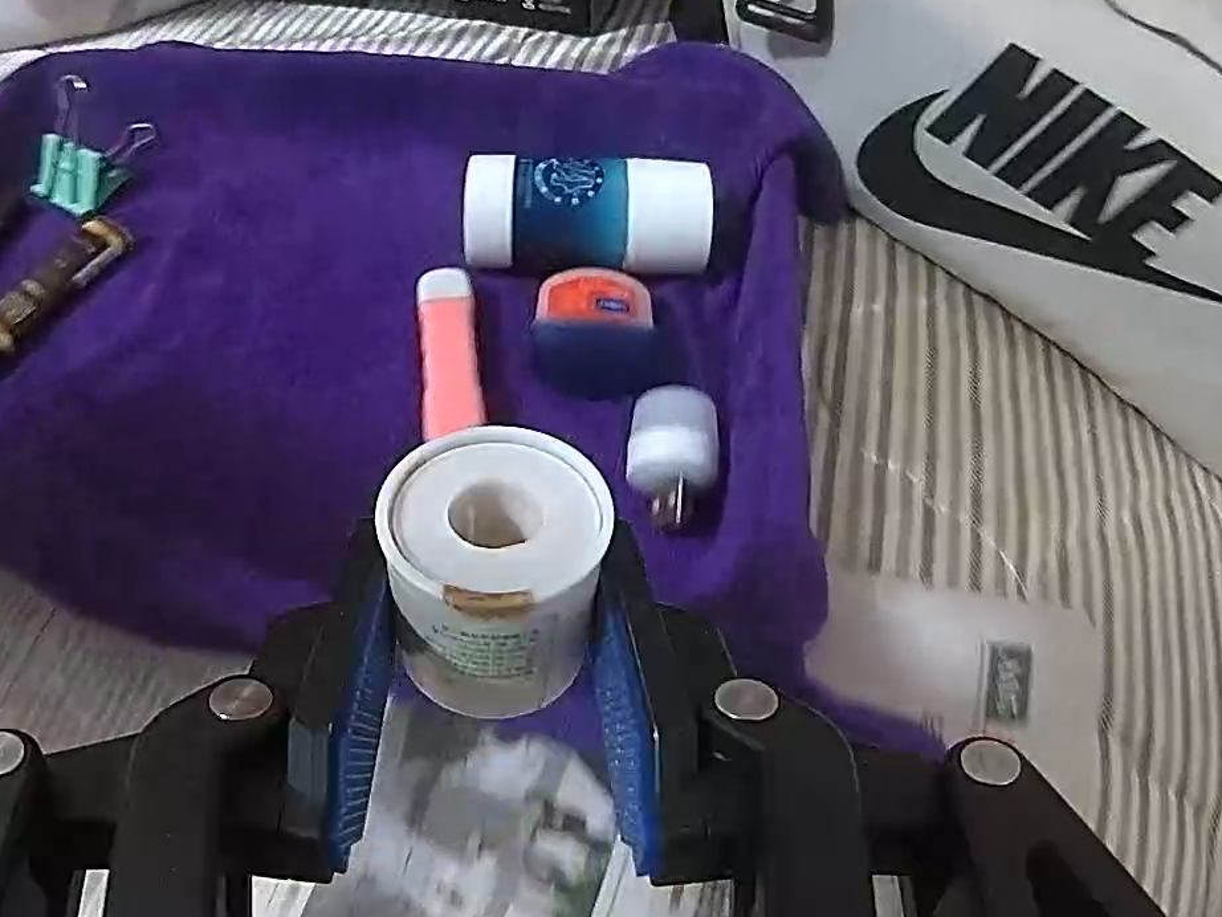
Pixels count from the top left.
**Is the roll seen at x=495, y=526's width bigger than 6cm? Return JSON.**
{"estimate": false}

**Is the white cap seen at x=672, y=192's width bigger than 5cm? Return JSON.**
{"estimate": false}

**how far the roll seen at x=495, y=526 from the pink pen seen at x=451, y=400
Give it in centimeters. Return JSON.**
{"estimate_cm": 11.2}

